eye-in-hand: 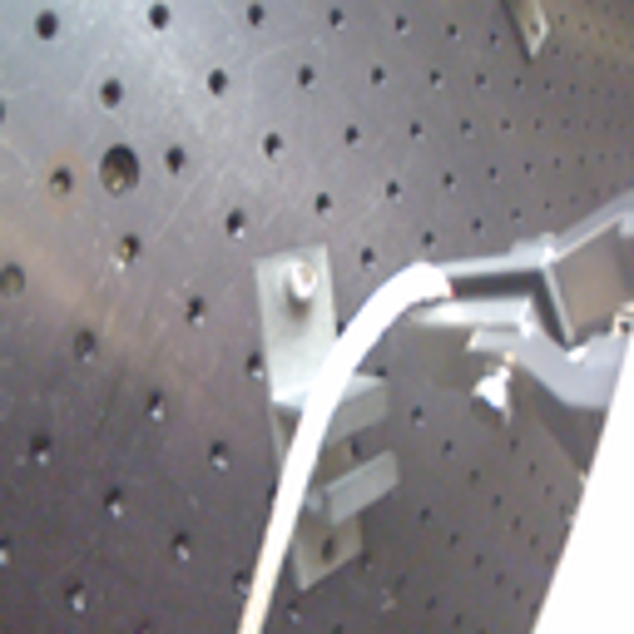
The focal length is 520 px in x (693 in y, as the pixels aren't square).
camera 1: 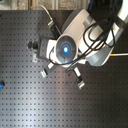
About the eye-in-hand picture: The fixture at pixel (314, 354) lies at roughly 0.179 m from the camera.
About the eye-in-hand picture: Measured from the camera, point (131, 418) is 0.144 m away.
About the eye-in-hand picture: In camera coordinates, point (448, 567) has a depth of 0.229 m.
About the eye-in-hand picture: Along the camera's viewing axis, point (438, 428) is 0.221 m out.
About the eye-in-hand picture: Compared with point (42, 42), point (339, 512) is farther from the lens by 0.029 m.
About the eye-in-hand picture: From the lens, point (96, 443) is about 0.137 m away.
